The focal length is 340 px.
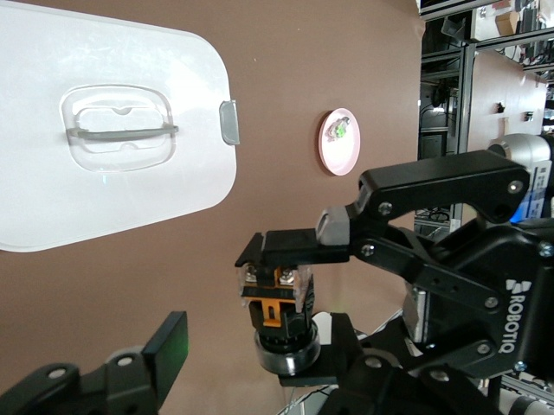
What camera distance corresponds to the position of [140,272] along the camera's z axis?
0.582m

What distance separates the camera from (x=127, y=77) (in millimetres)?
386

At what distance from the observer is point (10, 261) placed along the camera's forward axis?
0.449 m

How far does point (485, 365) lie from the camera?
156mm

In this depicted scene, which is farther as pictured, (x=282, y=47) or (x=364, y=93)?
(x=364, y=93)

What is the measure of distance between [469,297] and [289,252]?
7.8 centimetres

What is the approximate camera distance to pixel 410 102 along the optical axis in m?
1.247

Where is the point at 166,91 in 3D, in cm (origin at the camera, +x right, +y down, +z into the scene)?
(-14.3, -15.1, 42.1)

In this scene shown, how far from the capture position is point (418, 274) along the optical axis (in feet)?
0.455

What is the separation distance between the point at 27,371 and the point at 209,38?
2.025 ft

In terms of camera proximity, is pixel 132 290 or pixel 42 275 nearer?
pixel 42 275

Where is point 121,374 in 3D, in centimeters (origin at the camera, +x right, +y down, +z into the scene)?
(-4.9, 5.1, 10.4)

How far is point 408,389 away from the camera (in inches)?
4.15

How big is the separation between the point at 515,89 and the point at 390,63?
183.4 cm

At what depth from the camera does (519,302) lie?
0.144m

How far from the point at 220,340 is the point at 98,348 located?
0.256m

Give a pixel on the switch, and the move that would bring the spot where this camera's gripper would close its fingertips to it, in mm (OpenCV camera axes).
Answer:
(277,297), offset (9, -25, -21)

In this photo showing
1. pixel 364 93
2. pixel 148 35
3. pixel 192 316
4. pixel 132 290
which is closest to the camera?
pixel 148 35
